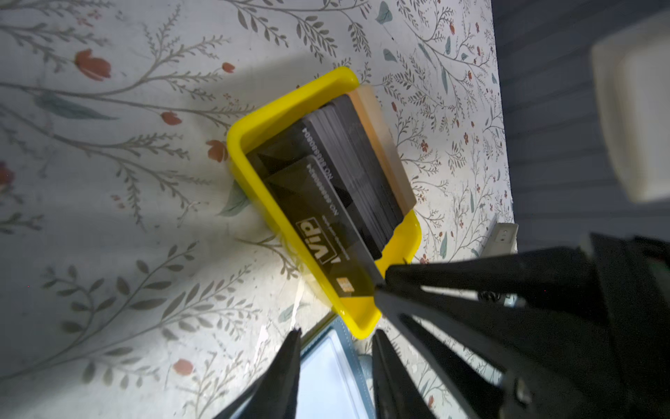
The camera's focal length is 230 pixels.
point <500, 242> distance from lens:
385mm
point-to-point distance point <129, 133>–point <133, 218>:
36mm
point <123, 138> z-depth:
105mm
